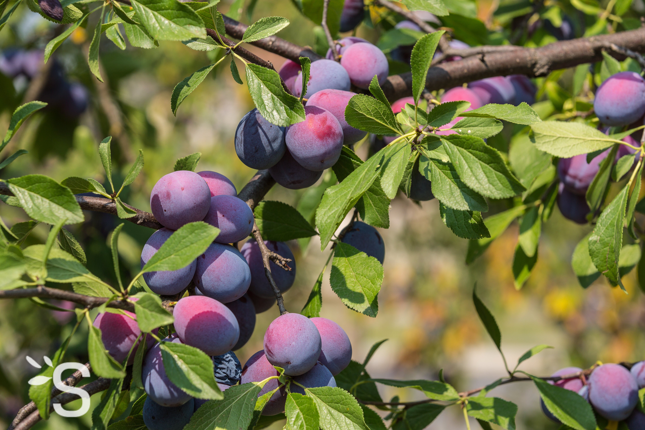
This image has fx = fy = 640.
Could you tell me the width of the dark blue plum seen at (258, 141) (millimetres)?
37 mm

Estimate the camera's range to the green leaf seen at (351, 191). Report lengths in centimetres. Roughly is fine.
40 cm

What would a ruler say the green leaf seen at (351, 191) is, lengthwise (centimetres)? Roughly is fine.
8 cm

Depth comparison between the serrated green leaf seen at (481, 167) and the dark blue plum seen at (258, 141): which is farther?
the dark blue plum

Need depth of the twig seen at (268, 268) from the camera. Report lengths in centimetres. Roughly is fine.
43 cm

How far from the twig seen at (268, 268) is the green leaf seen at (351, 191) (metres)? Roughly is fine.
0.08 m

